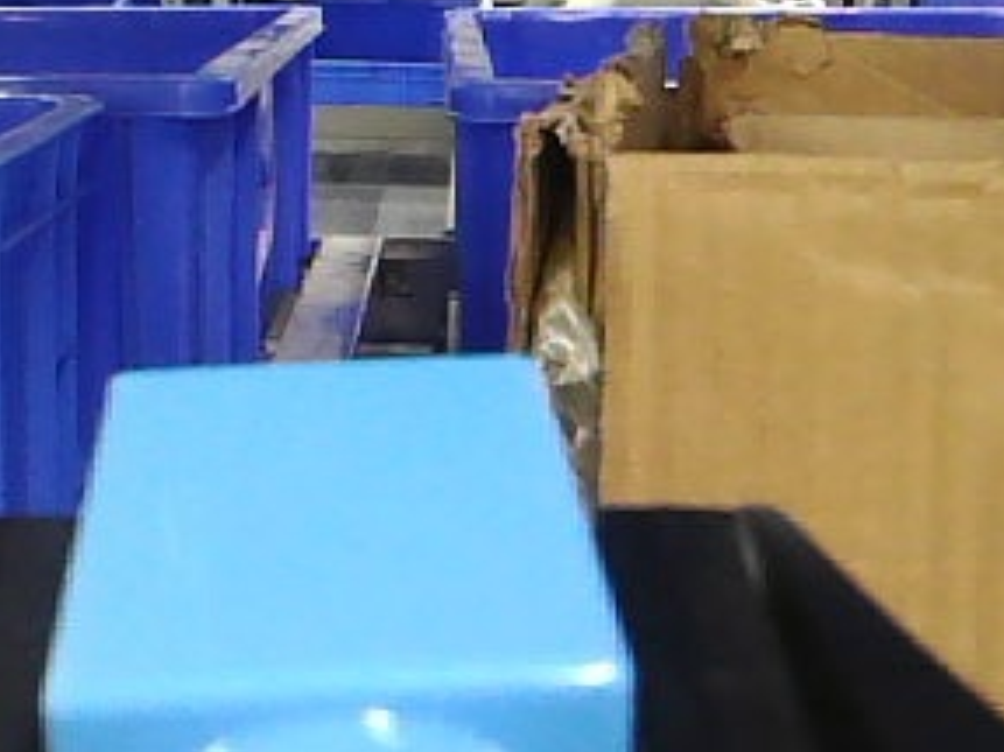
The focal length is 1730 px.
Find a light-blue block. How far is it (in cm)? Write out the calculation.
Position in the image: (344, 687)
Edges: (47, 710), (631, 710)
Size in the image = 631 - 47 = 584 px
Physical size ≈ 2.8 cm
Distance from the camera = focal length · physical size / size in the image = 1730 · 2.8 / 584 = 8.3 cm
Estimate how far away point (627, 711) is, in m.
0.085
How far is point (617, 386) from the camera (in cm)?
31.3
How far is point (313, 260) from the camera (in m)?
1.000
